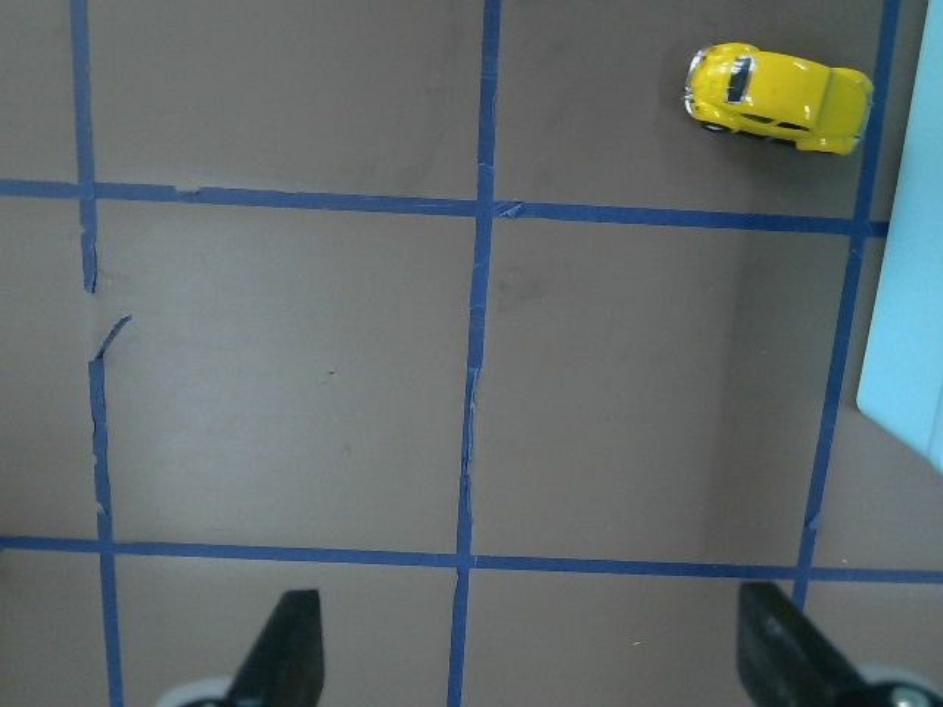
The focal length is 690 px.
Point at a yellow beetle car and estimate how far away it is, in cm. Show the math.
Pixel: (806, 103)
Edges: (686, 78), (866, 117)
Size in the image = √((866 − 686)² + (117 − 78)²) = 184 px
Actual size ≈ 10.2 cm
Distance = focal length × actual size / size in the image = 690 × 10.2 / 184 = 38.2 cm
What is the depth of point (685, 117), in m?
0.418
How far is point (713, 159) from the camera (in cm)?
42.3
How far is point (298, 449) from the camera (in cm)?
45.8
